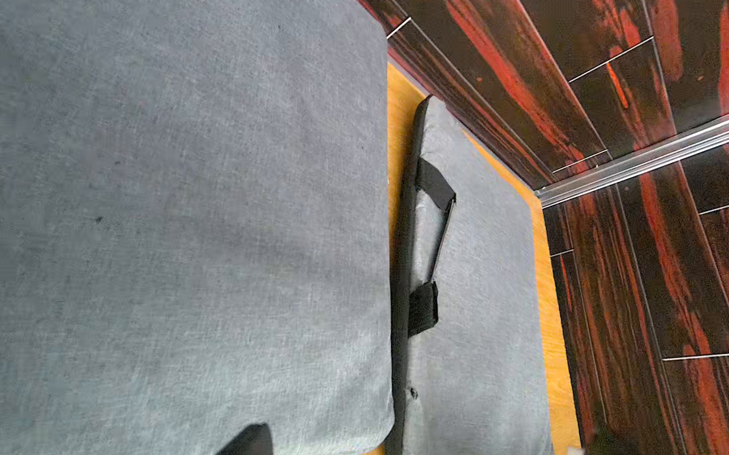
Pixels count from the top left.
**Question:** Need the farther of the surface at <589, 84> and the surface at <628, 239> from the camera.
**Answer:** the surface at <628, 239>

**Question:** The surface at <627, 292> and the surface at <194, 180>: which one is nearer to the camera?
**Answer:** the surface at <194, 180>

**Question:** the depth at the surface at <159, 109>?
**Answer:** 19.3 cm

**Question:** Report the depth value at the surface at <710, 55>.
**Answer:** 42.4 cm

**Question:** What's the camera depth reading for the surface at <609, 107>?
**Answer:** 52.4 cm

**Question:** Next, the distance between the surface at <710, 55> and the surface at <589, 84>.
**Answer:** 15.6 cm

